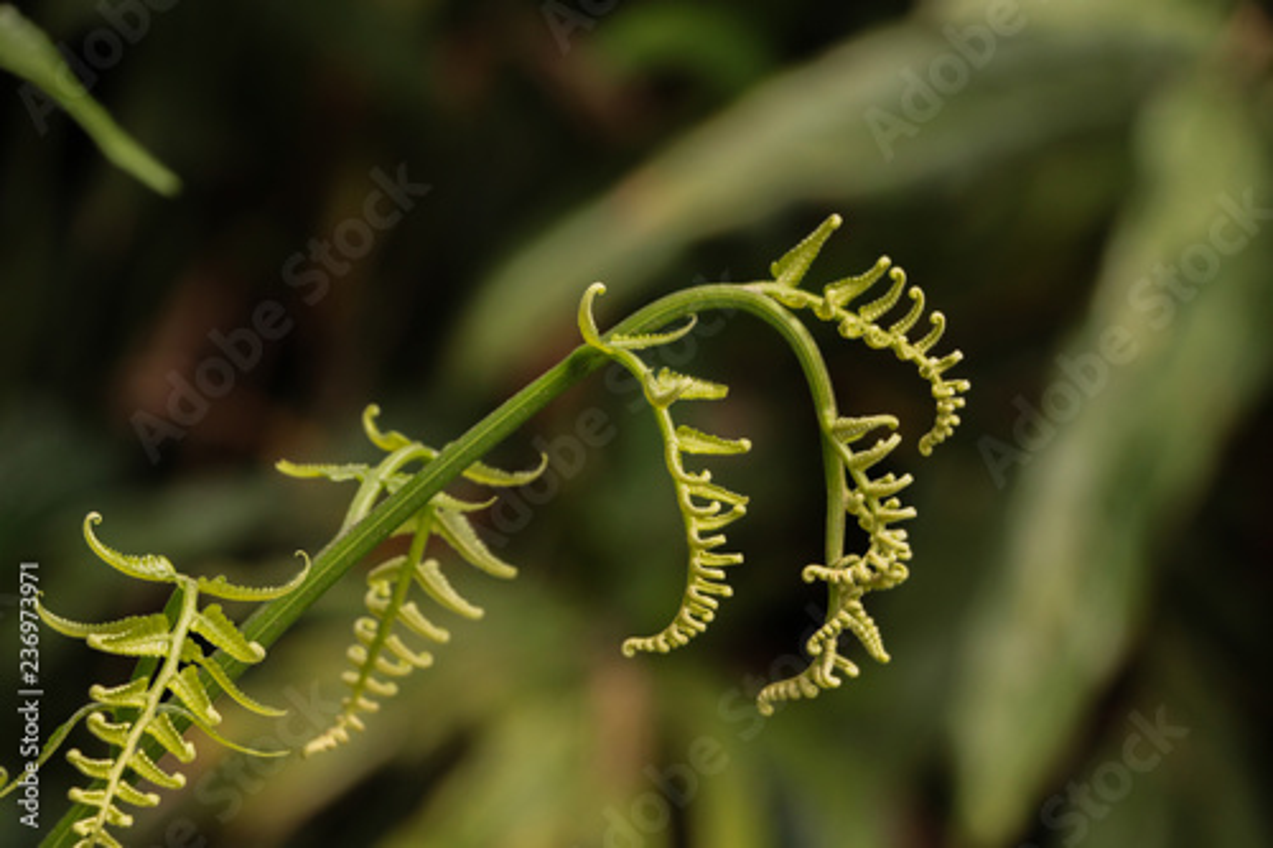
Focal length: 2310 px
the fern stalk located at 602,355 distance from viewpoint - 292 mm.
